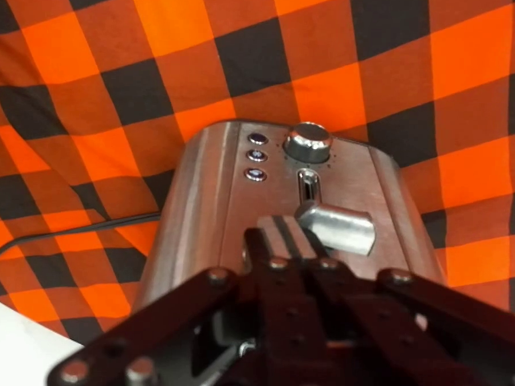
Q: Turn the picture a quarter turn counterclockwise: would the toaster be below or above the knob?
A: below
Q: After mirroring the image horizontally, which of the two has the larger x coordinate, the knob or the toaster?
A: the toaster
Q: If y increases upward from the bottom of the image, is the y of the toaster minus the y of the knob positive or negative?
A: negative
